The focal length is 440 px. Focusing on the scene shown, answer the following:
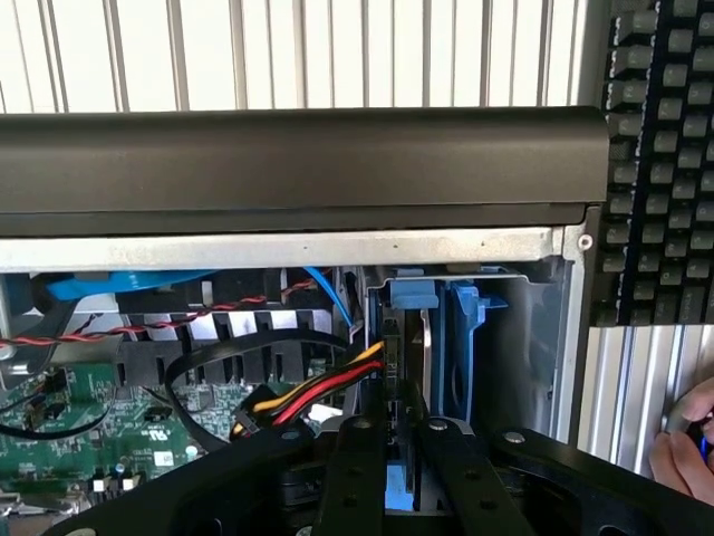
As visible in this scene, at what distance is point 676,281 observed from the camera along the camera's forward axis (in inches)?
11.45

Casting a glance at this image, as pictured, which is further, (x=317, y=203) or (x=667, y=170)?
(x=667, y=170)

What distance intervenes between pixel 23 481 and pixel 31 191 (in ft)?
0.988

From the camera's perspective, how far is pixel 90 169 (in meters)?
0.131

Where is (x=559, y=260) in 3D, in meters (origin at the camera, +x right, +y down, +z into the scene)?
(0.072, -0.004, 0.155)

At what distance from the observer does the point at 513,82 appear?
0.298 m

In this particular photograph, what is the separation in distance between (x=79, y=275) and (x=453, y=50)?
26.3 centimetres

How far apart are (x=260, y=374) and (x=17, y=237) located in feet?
0.416

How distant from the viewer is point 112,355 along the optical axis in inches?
12.29

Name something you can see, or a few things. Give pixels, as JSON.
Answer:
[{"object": "disk", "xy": [392, 369]}]

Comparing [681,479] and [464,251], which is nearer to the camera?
[464,251]

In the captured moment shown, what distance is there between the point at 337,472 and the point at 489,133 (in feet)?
0.348

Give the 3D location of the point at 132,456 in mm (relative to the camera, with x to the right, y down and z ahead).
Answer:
(-166, 136, 322)

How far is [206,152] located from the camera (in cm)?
13.1

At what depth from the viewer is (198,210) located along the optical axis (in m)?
0.134

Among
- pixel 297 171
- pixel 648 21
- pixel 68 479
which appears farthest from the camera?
pixel 68 479

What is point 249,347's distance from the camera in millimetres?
221

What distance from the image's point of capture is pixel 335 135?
13.3cm
